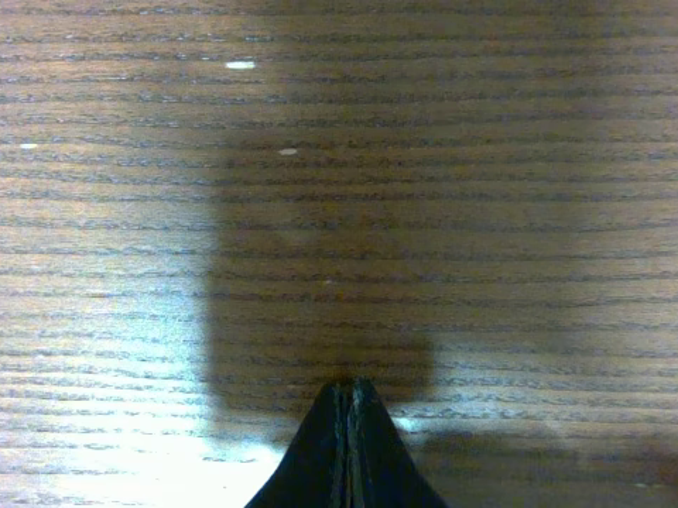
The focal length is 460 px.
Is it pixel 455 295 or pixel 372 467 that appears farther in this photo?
pixel 455 295

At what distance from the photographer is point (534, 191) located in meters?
0.088

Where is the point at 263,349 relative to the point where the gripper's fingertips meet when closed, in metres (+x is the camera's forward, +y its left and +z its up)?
(0.001, 0.016, 0.015)

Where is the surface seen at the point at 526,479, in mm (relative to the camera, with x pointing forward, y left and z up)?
(101, -41, -50)

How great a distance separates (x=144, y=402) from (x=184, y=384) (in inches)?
0.40

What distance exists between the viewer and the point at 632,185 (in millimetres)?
87

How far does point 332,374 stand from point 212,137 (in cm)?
5.4

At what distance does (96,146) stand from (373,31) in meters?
0.057

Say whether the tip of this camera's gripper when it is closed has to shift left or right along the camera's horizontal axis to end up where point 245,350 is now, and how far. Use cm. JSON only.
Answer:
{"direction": "left", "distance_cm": 1.9}

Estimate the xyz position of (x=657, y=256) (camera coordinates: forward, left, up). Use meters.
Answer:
(0.089, -0.063, 0.000)

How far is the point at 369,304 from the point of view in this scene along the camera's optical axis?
0.093 metres

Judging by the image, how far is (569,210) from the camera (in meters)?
0.088

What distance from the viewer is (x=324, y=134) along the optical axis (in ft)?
0.283

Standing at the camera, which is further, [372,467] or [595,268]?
[595,268]

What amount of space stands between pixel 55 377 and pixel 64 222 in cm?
3.5

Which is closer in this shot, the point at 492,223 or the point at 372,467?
the point at 372,467

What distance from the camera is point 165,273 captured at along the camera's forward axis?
93 millimetres

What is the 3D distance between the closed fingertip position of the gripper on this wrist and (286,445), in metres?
0.015

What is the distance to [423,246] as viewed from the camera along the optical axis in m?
0.090

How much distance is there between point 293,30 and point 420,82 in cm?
2.5

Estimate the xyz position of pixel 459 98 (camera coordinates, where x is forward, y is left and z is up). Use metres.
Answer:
(0.084, -0.022, 0.029)

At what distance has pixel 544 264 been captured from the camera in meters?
0.090

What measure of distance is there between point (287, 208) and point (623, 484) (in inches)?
3.74

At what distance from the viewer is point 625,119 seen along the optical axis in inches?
3.32
